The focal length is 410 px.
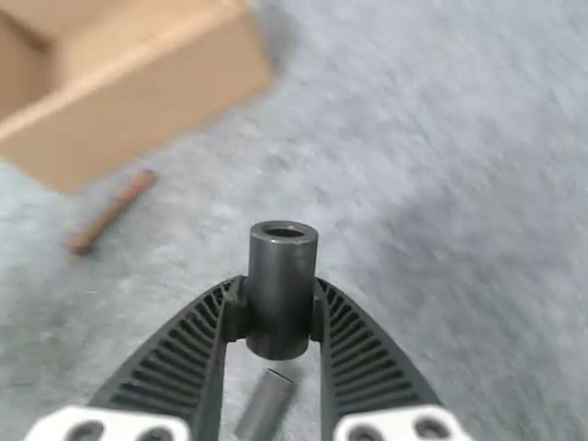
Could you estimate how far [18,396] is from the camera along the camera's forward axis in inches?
9.78

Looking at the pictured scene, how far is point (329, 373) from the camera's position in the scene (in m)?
0.093

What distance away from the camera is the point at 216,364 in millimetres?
96

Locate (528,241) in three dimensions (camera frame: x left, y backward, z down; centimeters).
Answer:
(-11.8, -21.7, 1.1)

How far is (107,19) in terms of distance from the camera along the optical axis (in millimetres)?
402

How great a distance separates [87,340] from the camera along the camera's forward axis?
25.5 cm

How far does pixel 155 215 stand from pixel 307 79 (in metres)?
0.147

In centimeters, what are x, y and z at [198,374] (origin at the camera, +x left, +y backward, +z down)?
(2.3, -9.1, 3.3)

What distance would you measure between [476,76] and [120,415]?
276 mm

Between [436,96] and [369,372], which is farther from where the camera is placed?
[436,96]

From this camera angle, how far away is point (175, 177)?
29.6cm

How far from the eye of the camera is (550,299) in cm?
20.2

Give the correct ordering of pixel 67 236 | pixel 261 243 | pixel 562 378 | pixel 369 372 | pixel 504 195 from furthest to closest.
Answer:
pixel 67 236
pixel 504 195
pixel 562 378
pixel 261 243
pixel 369 372

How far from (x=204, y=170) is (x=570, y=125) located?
23.0 cm

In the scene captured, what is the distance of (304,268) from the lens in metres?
0.119

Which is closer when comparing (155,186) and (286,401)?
(286,401)

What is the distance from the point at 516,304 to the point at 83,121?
27.6cm

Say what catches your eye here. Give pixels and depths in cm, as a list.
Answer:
- sleeve (283, 265): 11.6 cm
